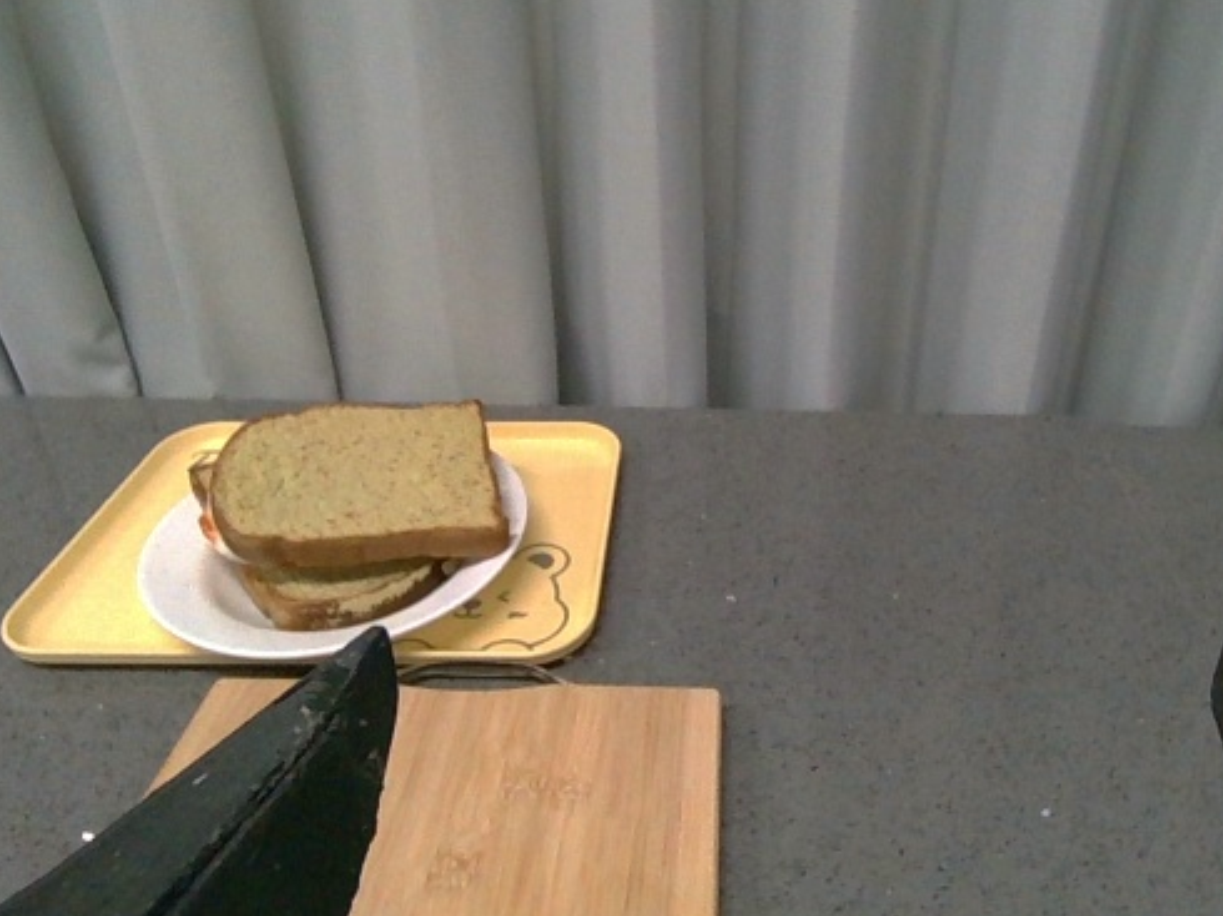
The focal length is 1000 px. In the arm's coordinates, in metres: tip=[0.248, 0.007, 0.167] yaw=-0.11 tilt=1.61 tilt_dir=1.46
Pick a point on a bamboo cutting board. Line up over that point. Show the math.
Bamboo cutting board: pixel (527, 844)
Spot straight below the gripper: below the picture
Error right in the picture ≈ -0.086 m
Error up in the picture ≈ 0.193 m
Picture right, in the arm's axes = (cos(yaw), sin(yaw)) = (cos(-0.11), sin(-0.11)) = (0.994, -0.110)
Picture up, in the arm's axes = (-sin(yaw), cos(yaw)) = (0.110, 0.994)
Move = error right × picture right + error up × picture up = -0.086 × (0.994, -0.110) + 0.193 × (0.110, 0.994) = (-0.064, 0.201) m
Goal = tip + move = (0.248, 0.007) + (-0.064, 0.201) = (0.184, 0.208) m
Length of the move = √((-0.064)² + 0.201²) = 0.211 m
Lined up before moving (within 0.02 m)? 0.211 ≥ 0.02, so no
